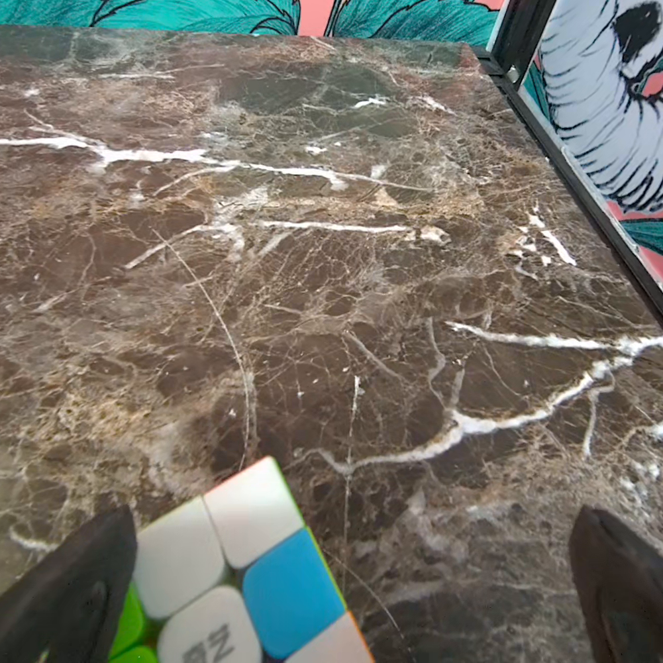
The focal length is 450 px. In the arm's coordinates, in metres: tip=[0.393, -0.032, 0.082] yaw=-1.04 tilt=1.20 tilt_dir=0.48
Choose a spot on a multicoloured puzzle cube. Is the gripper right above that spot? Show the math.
Multicoloured puzzle cube: pixel (249, 556)
Going straight down, the gripper lands at: (323, 592)
Error right in the picture ≈ -0.021 m
Error up in the picture ≈ -0.003 m
Picture right, in the arm's axes = (cos(yaw), sin(yaw)) = (cos(-1.04), sin(-1.04)) = (0.506, -0.862)
Picture up, in the arm's axes = (-sin(yaw), cos(yaw)) = (0.862, 0.506)
Move = error right × picture right + error up × picture up = -0.021 × (0.506, -0.862) + (-0.003) × (0.862, 0.506) = (-0.013, 0.017) m
Goal = tip + move = (0.393, -0.032) + (-0.013, 0.017) = (0.380, -0.015) m
Distance to move = √((-0.013)² + 0.017²) = 0.021 m
Lined up (within 0.02 m)? 0.021 ≥ 0.02, so no
